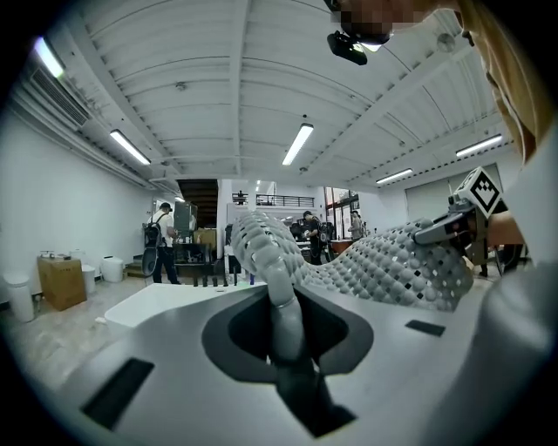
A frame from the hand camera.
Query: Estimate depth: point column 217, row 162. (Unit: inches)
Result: It's 115.0 in away.
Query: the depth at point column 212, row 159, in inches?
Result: It's about 109.3 in away.
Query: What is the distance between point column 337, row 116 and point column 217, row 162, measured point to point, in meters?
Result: Best guess: 2.779 m.
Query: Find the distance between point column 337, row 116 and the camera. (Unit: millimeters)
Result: 1631 mm.
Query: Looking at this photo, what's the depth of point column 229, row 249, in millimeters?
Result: 2678 mm from the camera.
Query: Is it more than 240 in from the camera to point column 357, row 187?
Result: no
